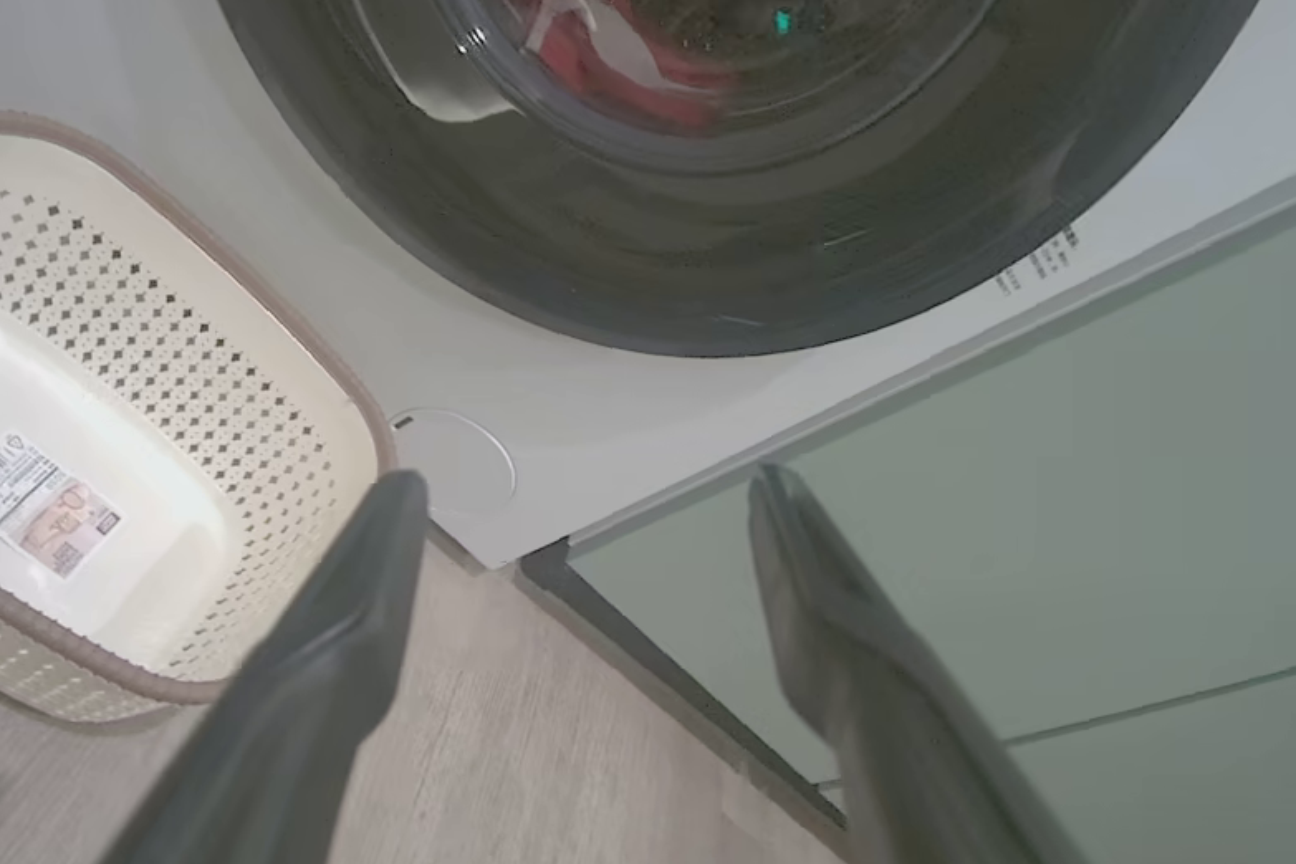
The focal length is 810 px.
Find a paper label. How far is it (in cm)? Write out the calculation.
Position in the image: (42, 510)
Edge pixels: (7, 541), (61, 468)
Size in the image = √((61 − 7)² + (541 − 468)²) = 91 px
Physical size ≈ 5.5 cm
Distance = focal length × physical size ÷ size in the image = 810 × 5.5 ÷ 91 = 49.0 cm
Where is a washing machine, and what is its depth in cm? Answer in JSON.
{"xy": [674, 116], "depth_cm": 51.6}
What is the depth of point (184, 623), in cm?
53.5
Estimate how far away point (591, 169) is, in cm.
47.1
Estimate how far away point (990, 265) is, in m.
0.436
